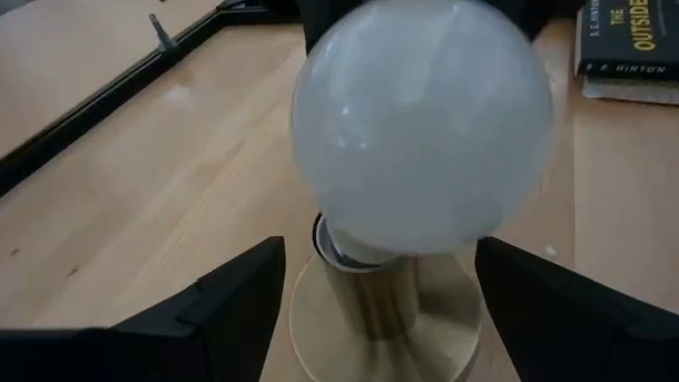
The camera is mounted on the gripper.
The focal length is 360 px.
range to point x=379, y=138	7.8 centimeters
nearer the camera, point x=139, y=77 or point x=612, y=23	point x=612, y=23
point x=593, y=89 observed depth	27.8 centimeters
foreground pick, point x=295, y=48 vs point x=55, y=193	point x=55, y=193
